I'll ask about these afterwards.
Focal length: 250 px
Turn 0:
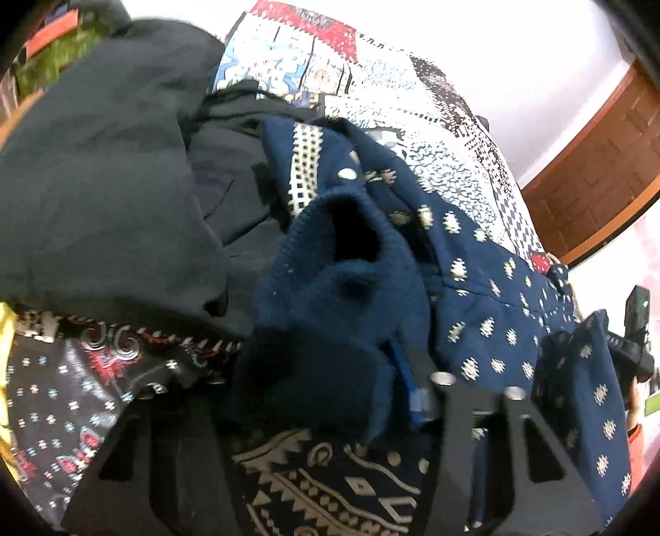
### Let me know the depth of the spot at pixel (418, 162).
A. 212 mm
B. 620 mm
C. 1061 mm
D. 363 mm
A.

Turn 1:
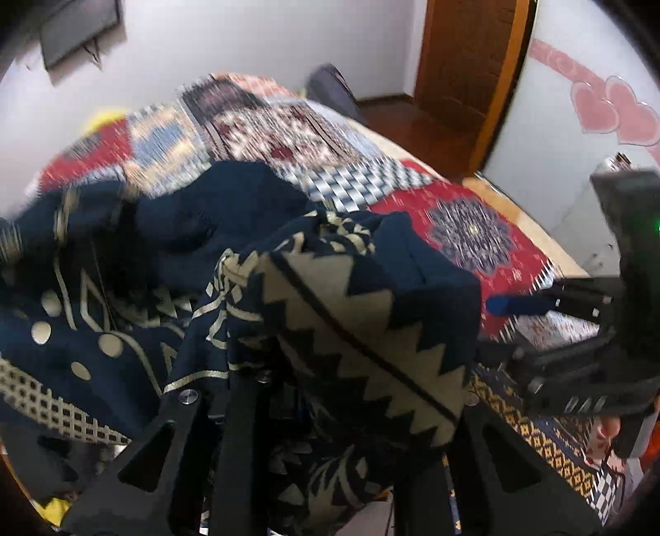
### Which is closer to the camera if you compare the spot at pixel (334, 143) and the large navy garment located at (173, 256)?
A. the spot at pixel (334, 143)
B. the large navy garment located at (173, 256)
B.

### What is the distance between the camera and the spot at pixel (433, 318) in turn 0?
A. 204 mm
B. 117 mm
B.

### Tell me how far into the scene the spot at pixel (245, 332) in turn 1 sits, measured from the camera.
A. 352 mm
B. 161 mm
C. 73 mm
C.

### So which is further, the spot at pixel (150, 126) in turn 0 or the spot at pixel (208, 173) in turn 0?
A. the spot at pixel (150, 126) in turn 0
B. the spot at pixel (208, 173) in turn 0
B.

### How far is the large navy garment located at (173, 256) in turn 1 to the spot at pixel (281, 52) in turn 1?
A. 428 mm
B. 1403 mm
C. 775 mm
B.

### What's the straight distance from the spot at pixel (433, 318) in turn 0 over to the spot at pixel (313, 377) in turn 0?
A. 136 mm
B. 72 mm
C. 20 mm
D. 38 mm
B.

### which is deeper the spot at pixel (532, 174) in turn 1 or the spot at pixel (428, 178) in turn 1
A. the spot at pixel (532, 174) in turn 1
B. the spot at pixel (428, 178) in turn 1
A.

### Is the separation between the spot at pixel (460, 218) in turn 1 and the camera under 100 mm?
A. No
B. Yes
A.

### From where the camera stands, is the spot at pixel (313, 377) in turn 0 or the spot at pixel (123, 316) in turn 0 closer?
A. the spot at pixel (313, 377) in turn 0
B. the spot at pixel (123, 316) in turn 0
B.

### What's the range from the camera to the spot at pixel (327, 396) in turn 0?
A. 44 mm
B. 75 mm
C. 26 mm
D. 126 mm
B.

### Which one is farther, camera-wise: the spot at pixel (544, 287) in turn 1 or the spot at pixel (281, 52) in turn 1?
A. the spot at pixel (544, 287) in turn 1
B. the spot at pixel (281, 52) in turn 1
B.

